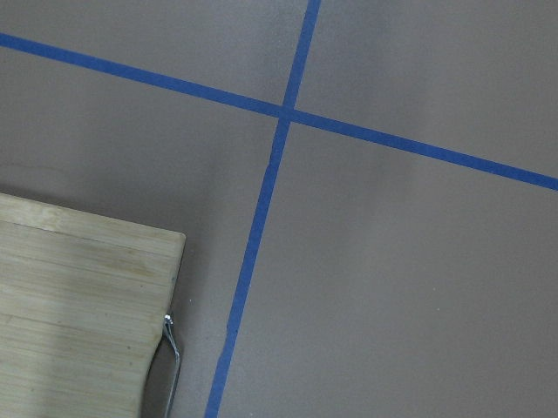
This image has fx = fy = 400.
| depth reading for the spot at pixel 313,193 | 13.4 inches |
| sensor-to-spot at pixel 282,43 distance | 13.4 inches |
| the spot at pixel 477,272 depth | 13.8 inches |
| estimated 3D distance, the spot at pixel 476,329 to the spot at pixel 331,123 | 8.6 inches |
